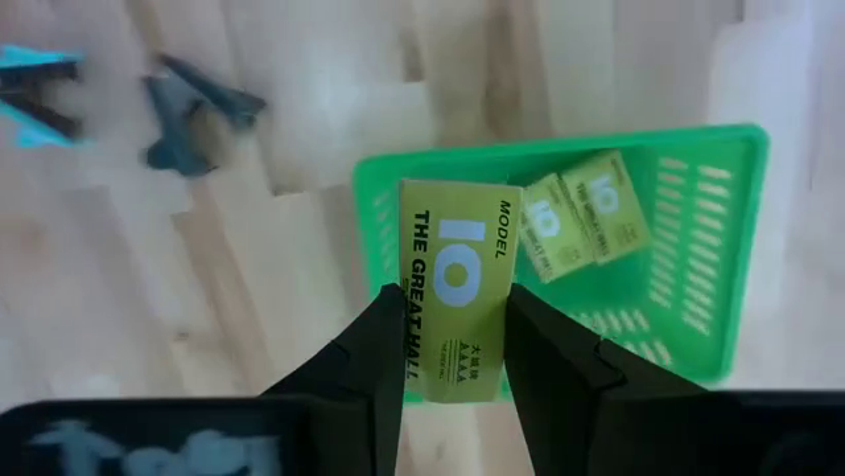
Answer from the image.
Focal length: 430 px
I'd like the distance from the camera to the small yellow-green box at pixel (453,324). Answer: ~9.3 cm
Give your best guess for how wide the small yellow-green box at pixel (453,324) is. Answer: ~2.3 cm
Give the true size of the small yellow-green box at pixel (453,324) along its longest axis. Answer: ~4.8 cm
